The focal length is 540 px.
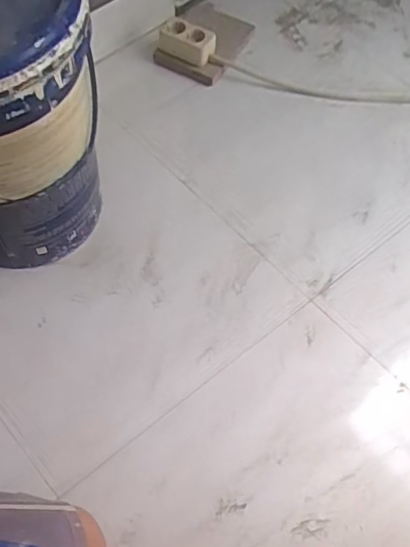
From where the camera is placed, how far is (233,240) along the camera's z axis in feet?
3.095

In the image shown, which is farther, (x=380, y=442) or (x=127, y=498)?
(x=380, y=442)

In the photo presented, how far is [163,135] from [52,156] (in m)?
0.384

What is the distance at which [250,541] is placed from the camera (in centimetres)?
67.8

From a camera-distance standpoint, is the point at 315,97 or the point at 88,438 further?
the point at 315,97

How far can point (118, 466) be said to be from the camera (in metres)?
0.721

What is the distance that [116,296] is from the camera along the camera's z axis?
0.881 m

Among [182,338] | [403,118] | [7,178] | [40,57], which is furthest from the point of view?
[403,118]

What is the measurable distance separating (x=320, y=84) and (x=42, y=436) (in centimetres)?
91.3

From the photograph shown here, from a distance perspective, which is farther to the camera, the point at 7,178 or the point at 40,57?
the point at 7,178

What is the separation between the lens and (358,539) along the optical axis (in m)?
0.686

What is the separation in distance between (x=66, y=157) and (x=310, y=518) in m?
0.600

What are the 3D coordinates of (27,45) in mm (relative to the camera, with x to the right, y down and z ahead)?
(-198, -248, 632)

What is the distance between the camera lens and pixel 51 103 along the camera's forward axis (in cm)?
68.5

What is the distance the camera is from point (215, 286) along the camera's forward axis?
894 mm

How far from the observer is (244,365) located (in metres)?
0.816

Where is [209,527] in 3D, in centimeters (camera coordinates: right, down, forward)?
(0.8, 34.3, 68.5)

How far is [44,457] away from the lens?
73.9 cm

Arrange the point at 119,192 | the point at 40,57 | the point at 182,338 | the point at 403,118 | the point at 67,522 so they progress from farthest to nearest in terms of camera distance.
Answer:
the point at 403,118 → the point at 119,192 → the point at 182,338 → the point at 40,57 → the point at 67,522

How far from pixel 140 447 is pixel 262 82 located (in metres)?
0.765

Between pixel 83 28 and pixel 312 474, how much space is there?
25.23 inches

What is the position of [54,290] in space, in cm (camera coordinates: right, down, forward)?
(-24.7, 2.9, 87.4)

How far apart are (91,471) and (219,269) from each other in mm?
386
